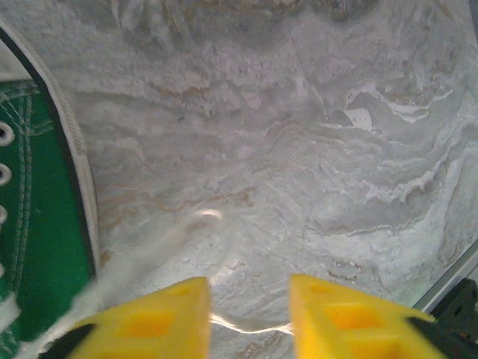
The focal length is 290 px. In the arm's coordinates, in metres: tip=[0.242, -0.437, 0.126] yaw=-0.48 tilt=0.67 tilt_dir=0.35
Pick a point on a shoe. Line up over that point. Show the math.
Shoe: at (37, 239)
Spot straight below the gripper: (168, 239)
Gap right in the image ≈ -0.066 m
Gap up in the image ≈ 0.010 m
Image right, in the arm's axes = (cos(yaw), sin(yaw)) = (cos(-0.48), sin(-0.48)) = (0.887, -0.462)
Image up, in the arm's axes = (-sin(yaw), cos(yaw)) = (0.462, 0.887)
Move = gap right * image right + gap up * image up = -0.066 * (0.887, -0.462) + 0.010 * (0.462, 0.887) = (-0.054, 0.039) m
Goal = tip + move = (0.242, -0.437) + (-0.054, 0.039) = (0.188, -0.398) m
Distance to move = sqrt((-0.054)^2 + 0.039^2) = 0.067 m
Lined up already (within 0.02 m)? 0.067 >= 0.02, so no
